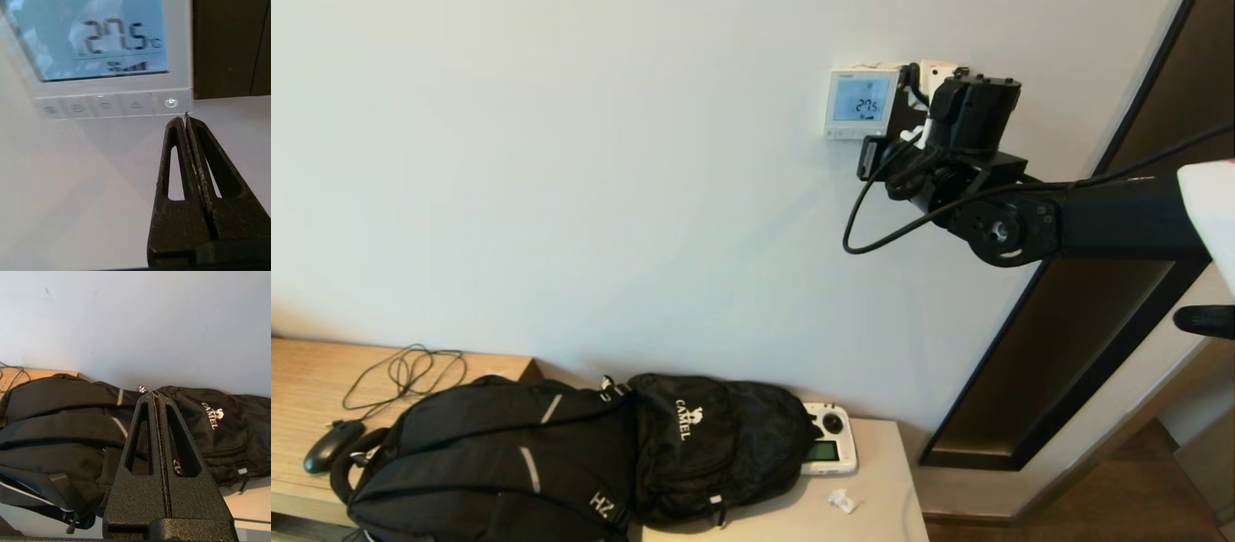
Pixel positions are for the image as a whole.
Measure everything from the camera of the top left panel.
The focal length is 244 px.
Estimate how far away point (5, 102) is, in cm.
14.8
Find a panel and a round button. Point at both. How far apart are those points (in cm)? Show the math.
Panel: at (109, 92), depth ≈ 11.9 cm
Round button: at (171, 102), depth ≈ 11.9 cm
Offset across the image ≈ 3.1 cm
Depth offset = 11.9 − 11.9 = 0.0 cm
Total distance = √(offset across the image² + depth offset²) = √(3.1² + 0.0²) = 3.1 cm
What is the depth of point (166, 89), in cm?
11.5
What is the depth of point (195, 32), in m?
0.101
